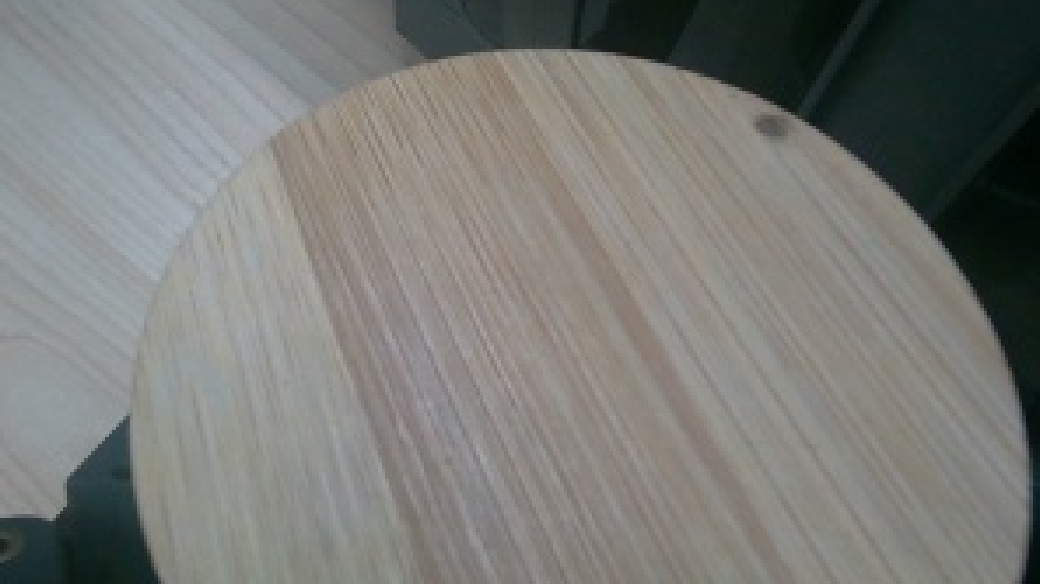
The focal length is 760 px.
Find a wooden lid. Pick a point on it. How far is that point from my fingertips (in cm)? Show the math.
Where the fingertips would meet: at (513, 376), depth ≈ 11.2 cm
Wooden lid: at (576, 421), depth ≈ 6.5 cm
Forward = object depth − fingertip depth = 6.5 − 11.2 = -4.7 cm
Right of the fingertips ≈ 0.2 cm
Down from the fingertips ≈ 0.1 cm
Total distance = √(forward² + right² + down²) = √((-4.7)² + 0.2² + 0.1²) = 4.7 cm
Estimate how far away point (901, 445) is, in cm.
6.4
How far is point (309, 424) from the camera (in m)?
0.065
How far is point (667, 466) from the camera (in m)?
0.063
